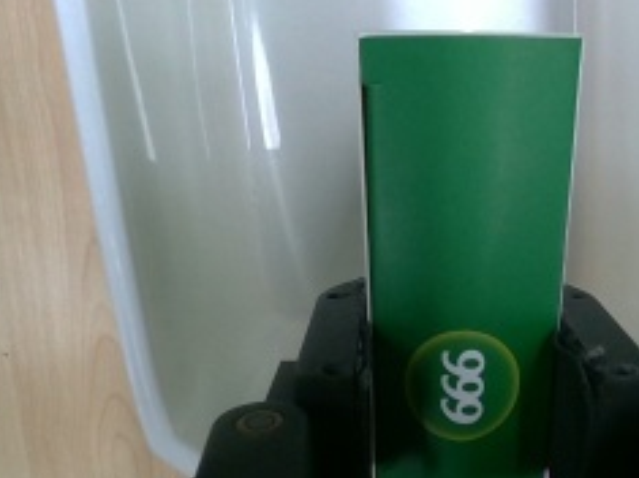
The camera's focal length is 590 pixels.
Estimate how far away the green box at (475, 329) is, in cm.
8.7
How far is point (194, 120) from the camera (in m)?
0.250
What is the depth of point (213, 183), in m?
0.259
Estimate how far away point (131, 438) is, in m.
0.290
